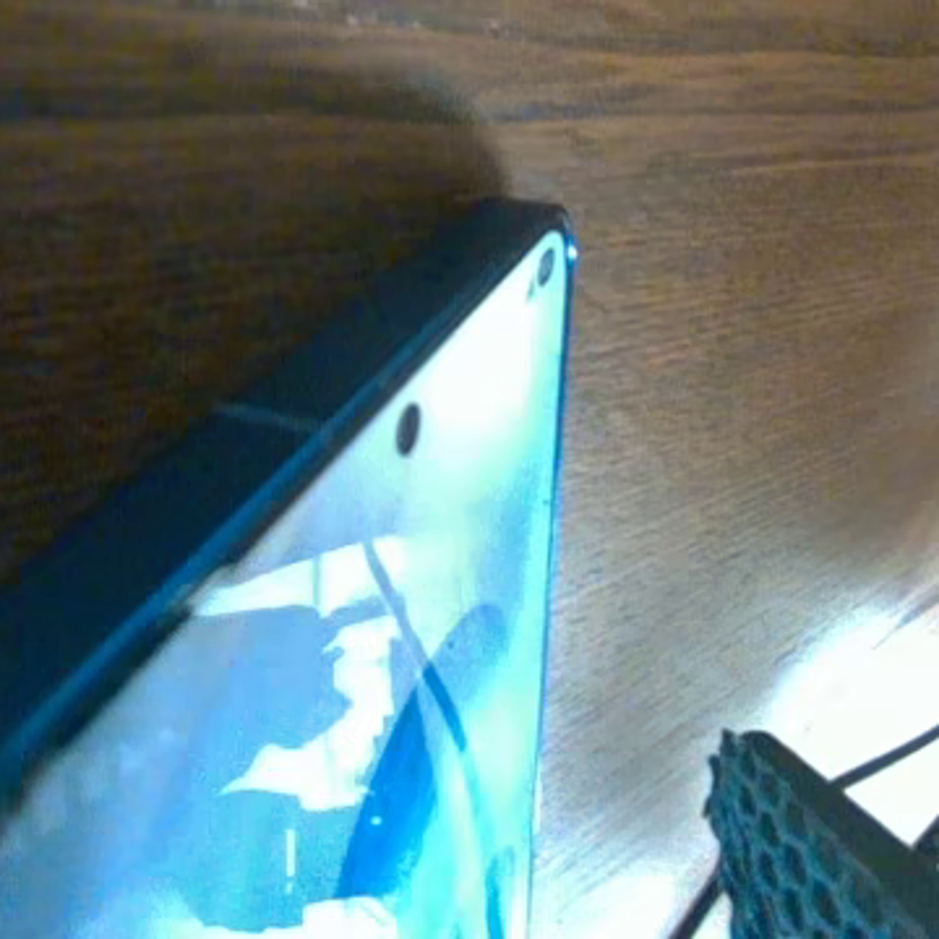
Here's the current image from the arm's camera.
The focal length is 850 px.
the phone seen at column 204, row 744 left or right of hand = Left
